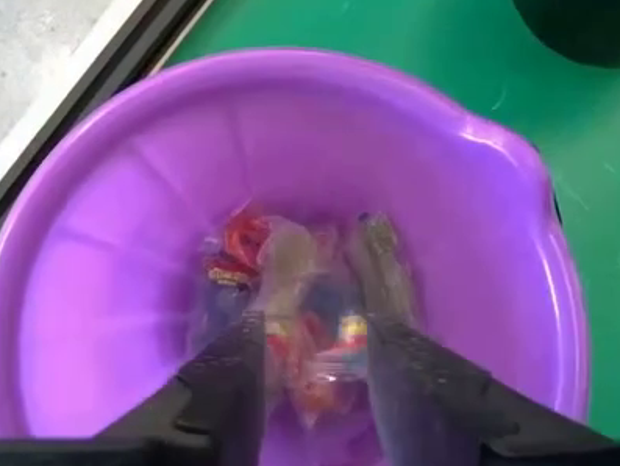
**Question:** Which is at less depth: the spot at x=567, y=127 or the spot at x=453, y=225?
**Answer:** spot at x=453, y=225

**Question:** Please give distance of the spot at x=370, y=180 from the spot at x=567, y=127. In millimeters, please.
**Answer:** 159

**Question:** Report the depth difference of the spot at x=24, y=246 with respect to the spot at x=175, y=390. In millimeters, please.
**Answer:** 69

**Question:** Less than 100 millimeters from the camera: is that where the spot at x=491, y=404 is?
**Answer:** yes

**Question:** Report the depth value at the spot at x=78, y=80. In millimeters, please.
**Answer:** 263

